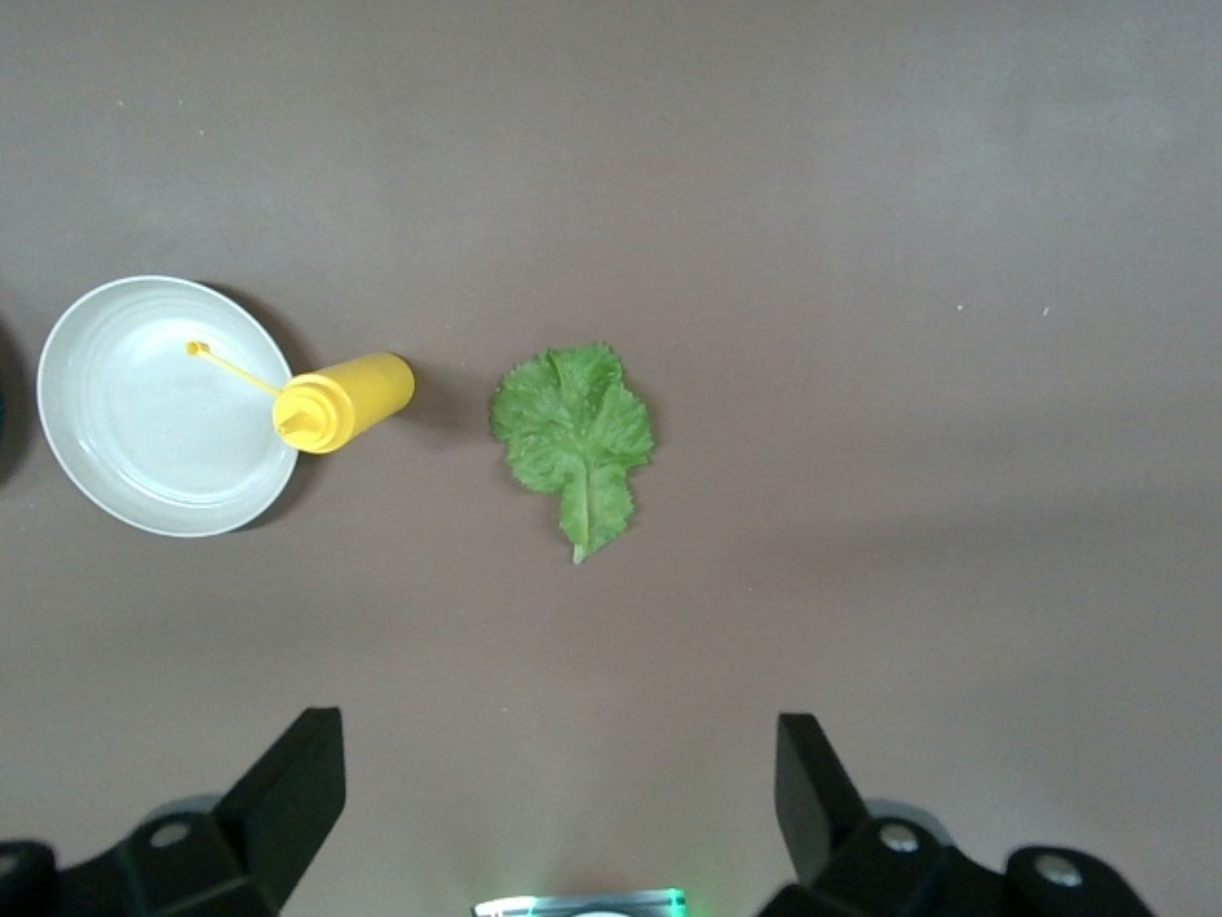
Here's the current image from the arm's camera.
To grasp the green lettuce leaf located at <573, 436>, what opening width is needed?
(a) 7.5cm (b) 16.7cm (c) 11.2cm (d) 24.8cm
(c)
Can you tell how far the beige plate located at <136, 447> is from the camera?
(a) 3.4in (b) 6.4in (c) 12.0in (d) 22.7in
(d)
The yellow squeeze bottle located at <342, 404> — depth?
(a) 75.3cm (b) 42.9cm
(b)
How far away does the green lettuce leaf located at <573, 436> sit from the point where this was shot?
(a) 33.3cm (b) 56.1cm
(b)
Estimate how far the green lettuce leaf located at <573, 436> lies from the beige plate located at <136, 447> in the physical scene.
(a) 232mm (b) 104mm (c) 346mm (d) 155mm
(c)
